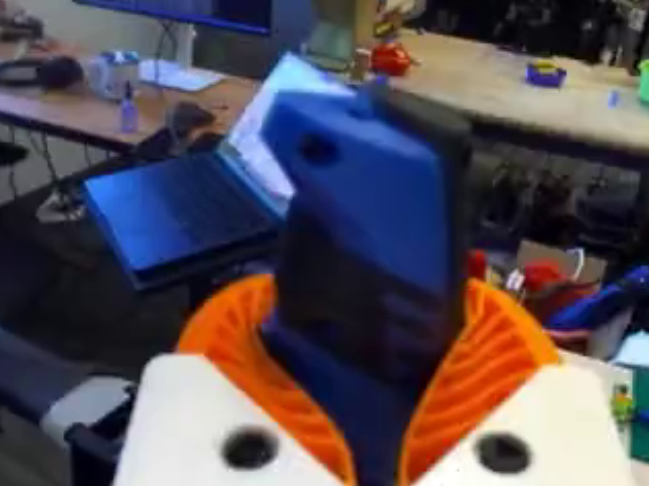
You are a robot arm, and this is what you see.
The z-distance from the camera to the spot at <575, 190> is 10 ft.
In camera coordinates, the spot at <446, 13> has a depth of 15 ft.
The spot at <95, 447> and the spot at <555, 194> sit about 9 ft from each other.
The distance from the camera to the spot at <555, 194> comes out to 10 ft.
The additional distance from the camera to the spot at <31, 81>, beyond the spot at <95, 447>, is 5 ft.
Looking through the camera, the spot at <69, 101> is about 6 ft away.
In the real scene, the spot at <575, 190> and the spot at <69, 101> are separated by 7 ft, point to point.
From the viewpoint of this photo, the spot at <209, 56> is 8 ft away.
